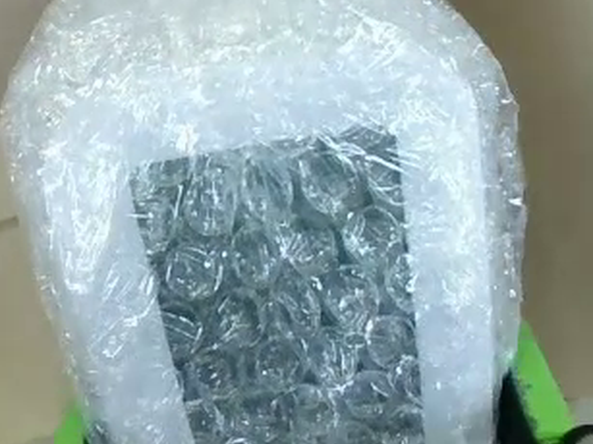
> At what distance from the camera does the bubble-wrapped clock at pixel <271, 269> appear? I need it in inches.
Roughly 4.1 inches.
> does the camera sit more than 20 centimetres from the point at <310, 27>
No.
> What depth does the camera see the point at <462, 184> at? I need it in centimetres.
Roughly 10.3 centimetres.
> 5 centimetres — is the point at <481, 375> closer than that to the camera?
No.
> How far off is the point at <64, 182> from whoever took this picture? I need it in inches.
Roughly 3.8 inches.
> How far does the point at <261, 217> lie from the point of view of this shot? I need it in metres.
Roughly 0.102 metres.
